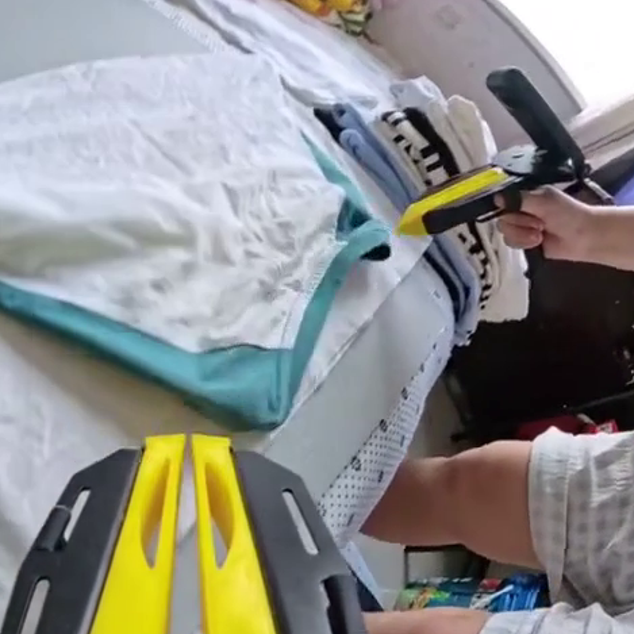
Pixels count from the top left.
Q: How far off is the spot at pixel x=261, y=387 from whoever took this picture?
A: The spot at pixel x=261, y=387 sits about 10.4 inches away.
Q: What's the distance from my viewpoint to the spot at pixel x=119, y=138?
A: It's about 12.2 inches away.
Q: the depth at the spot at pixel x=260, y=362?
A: That's 10.9 inches.
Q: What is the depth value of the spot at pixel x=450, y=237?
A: 25.9 inches, roughly.
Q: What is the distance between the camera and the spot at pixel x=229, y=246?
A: Close to 12.5 inches.
